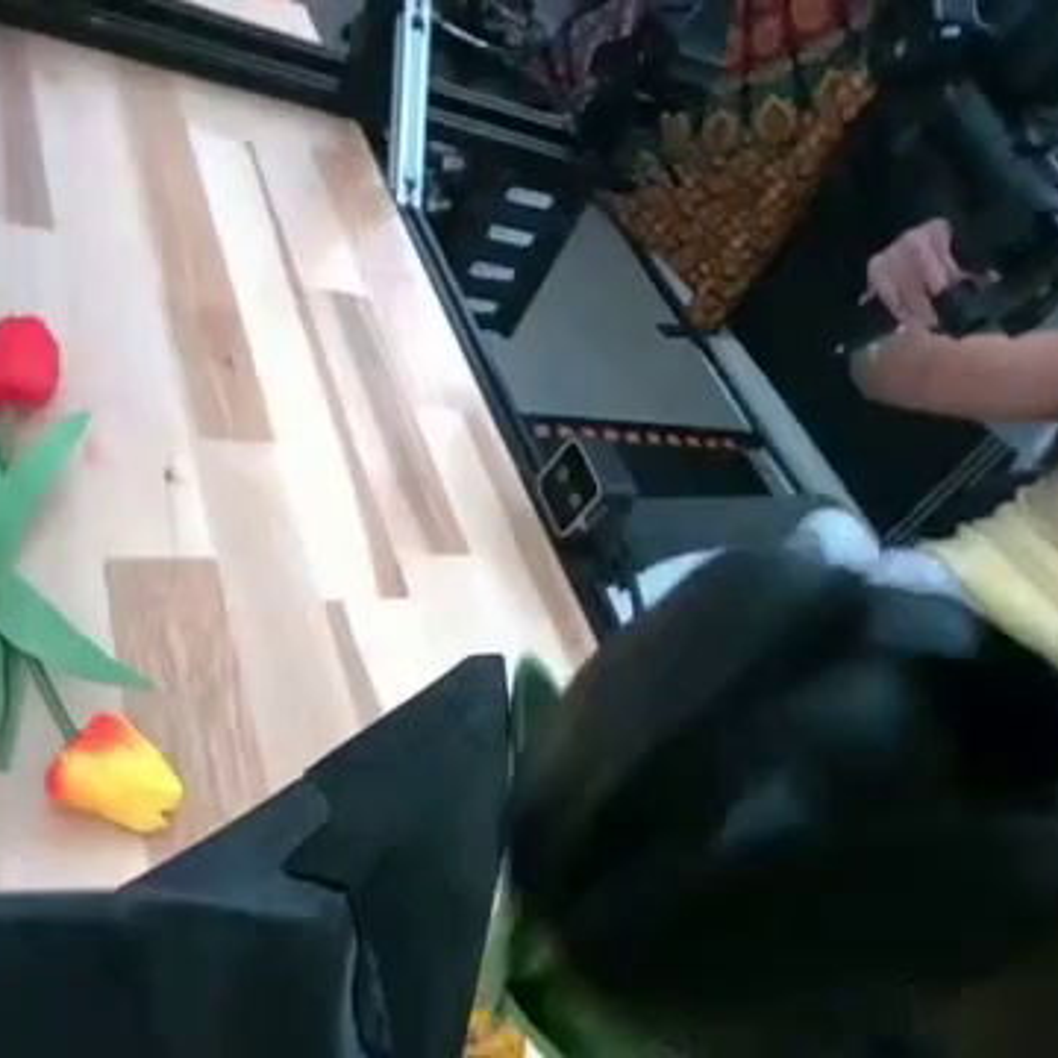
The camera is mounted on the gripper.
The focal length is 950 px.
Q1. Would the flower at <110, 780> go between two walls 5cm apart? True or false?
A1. true

